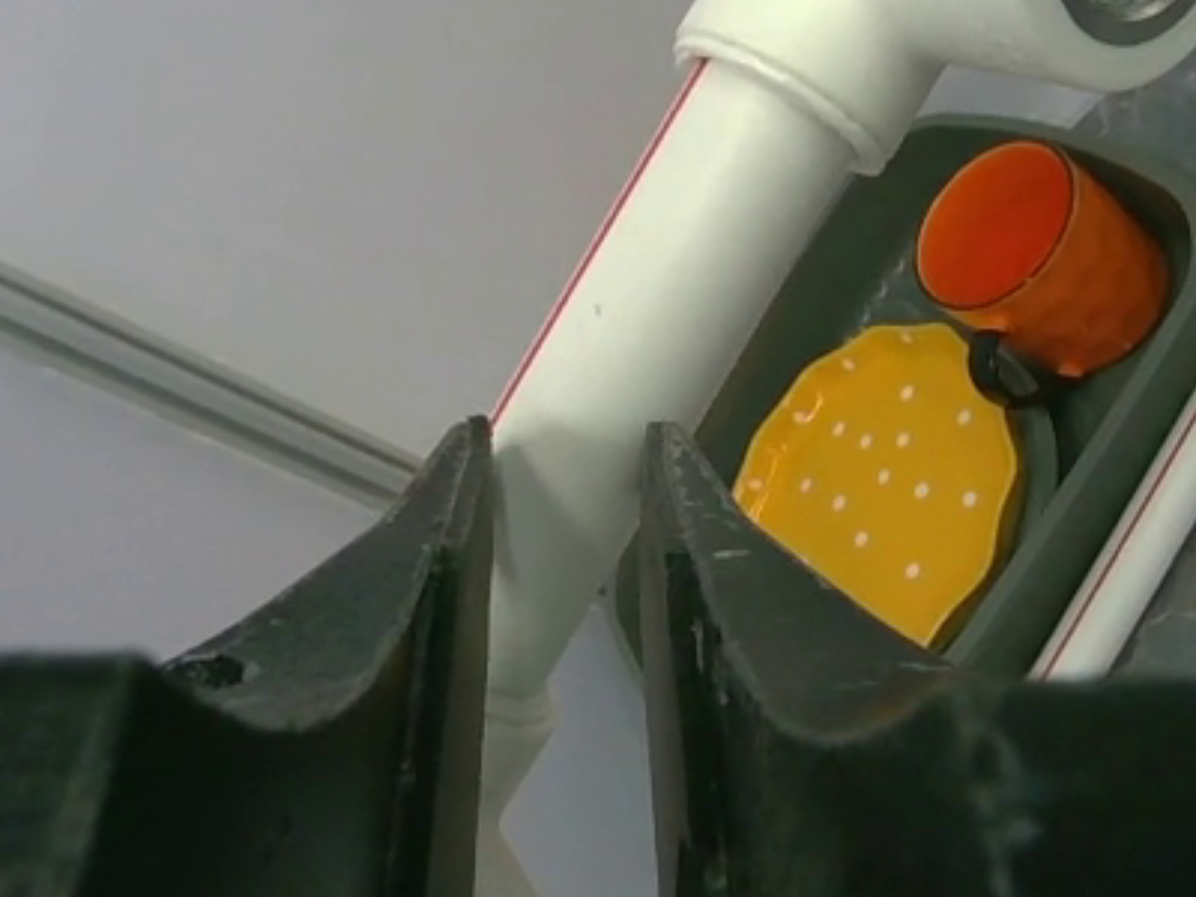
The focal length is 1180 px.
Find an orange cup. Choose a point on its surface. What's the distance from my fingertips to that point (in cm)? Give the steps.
Where the fingertips would meet: pixel (572, 455), depth ≈ 14.9 cm
Orange cup: pixel (1030, 255), depth ≈ 51.8 cm
Forward = object depth − fingertip depth = 51.8 − 14.9 = 36.9 cm
Right of the fingertips ≈ 19.8 cm
Down from the fingertips ≈ -4.2 cm
Distance = √(forward² + right² + down²) = √(36.9² + 19.8² + (-4.2)²) = 42.1 cm
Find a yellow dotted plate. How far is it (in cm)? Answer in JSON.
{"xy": [883, 464], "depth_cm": 60.4}
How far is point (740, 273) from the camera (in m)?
0.144
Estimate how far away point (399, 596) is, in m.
0.091
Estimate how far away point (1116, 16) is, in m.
0.130
